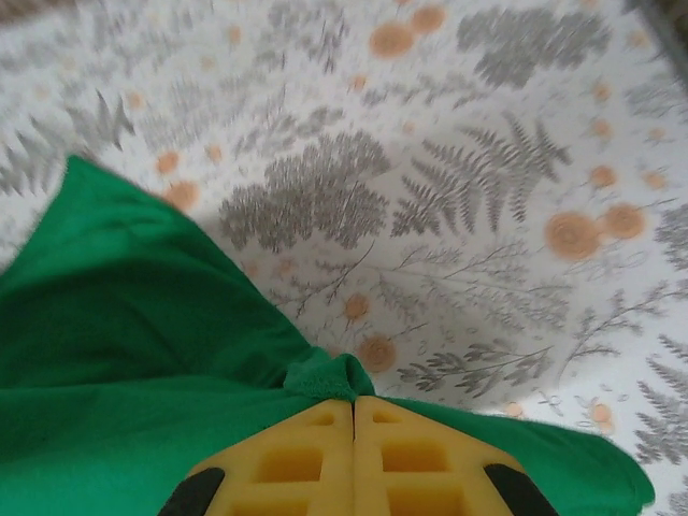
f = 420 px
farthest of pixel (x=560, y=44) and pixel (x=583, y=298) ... Pixel (x=560, y=44).
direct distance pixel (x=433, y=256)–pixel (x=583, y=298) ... 11.4cm.
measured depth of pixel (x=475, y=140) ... 35.3cm.
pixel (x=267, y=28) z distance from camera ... 41.1cm.
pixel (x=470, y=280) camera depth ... 32.3cm.
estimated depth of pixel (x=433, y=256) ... 33.1cm.
